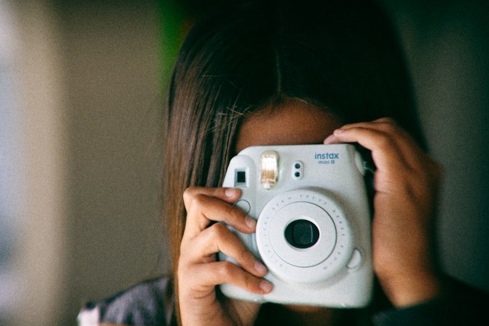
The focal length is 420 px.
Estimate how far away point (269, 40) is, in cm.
36.3
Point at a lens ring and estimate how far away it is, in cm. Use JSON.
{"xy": [311, 256], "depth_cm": 29.7}
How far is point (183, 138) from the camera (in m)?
0.389
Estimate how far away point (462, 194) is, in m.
0.305
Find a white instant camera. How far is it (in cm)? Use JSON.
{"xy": [307, 223], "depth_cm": 30.2}
